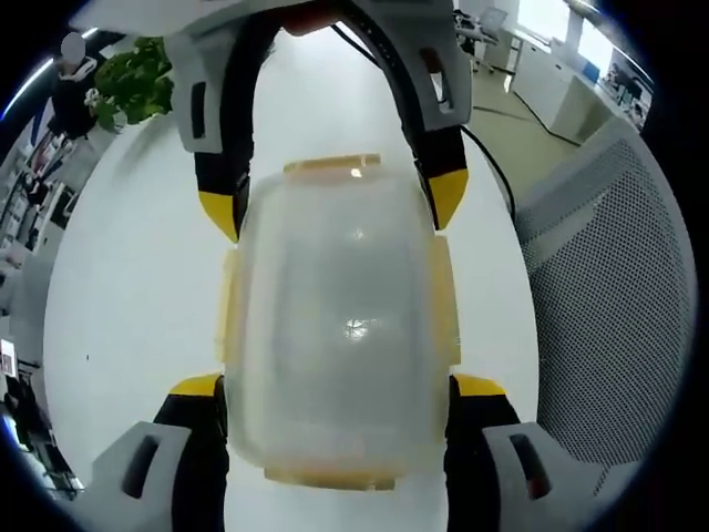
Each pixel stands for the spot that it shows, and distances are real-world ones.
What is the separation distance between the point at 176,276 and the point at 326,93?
32.9cm

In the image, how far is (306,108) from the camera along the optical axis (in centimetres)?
27.9

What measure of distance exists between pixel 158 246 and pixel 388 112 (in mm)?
341

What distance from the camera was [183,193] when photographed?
9.75 inches

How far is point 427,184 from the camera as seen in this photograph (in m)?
0.11

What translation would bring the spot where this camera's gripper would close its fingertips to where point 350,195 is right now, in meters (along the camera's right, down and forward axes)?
(0.005, -0.103, 0.041)

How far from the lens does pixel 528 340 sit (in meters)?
0.15

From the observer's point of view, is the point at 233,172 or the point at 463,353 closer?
the point at 233,172

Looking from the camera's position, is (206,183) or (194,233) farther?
(194,233)

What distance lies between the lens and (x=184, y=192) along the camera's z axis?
248mm

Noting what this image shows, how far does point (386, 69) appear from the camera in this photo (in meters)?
0.07

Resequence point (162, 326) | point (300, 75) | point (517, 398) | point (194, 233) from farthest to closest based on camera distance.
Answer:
point (300, 75) > point (194, 233) > point (162, 326) > point (517, 398)

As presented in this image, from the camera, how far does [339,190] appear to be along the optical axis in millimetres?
167

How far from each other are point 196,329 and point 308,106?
0.32 meters

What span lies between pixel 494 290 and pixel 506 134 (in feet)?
6.42

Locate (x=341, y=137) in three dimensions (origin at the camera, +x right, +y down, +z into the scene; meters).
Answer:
(-0.006, -0.151, 0.244)

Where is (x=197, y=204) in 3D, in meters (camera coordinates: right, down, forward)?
(-0.179, -0.077, 0.234)

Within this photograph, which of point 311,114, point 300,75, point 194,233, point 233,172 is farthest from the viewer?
point 300,75

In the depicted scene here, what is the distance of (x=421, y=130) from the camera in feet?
0.28

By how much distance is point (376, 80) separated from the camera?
0.30 metres

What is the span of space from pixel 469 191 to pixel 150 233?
392 millimetres

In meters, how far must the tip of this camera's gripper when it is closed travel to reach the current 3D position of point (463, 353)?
0.10

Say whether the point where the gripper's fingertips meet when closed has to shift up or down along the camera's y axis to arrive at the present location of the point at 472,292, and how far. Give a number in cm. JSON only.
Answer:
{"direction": "up", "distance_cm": 3.1}

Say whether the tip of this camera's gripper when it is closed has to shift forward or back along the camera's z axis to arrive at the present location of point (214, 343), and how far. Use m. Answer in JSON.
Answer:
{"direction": "forward", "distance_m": 0.047}

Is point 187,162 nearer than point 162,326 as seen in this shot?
No

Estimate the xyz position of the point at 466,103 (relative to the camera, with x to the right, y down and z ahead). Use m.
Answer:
(0.050, -0.069, 0.071)

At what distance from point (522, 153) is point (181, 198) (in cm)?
200.4
